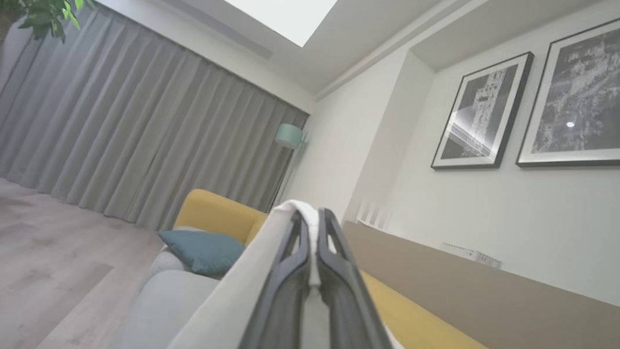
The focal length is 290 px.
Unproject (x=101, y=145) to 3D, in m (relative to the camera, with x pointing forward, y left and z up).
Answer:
(3.039, 2.248, 0.308)

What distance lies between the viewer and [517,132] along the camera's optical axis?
51.43 inches

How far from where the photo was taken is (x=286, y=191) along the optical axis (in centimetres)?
330.1

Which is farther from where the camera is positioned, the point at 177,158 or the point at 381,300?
the point at 177,158

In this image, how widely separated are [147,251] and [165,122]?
60.79 inches

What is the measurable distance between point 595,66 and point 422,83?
1077 millimetres

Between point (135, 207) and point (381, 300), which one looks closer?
point (381, 300)

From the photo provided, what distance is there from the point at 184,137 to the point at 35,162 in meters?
1.481

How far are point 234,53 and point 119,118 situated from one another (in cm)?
151.1

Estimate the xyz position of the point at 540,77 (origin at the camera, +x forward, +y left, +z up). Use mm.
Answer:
(1314, -1073, 454)

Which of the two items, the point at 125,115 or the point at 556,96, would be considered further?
the point at 125,115

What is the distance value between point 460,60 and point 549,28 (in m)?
0.571

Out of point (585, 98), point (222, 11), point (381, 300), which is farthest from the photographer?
point (222, 11)

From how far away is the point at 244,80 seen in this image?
3.620 m

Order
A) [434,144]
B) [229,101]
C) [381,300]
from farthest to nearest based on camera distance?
[229,101]
[434,144]
[381,300]

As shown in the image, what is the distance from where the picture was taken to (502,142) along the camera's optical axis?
1.319 meters

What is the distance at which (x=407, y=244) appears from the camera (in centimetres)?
125.4

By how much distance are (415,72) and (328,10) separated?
0.890 m

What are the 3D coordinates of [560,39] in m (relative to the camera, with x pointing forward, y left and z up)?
(1.278, -1.143, 0.615)

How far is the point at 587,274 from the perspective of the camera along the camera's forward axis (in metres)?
0.843

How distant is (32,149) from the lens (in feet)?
9.251

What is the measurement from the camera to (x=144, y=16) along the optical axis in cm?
319.6

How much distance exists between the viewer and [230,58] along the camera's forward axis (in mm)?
3525
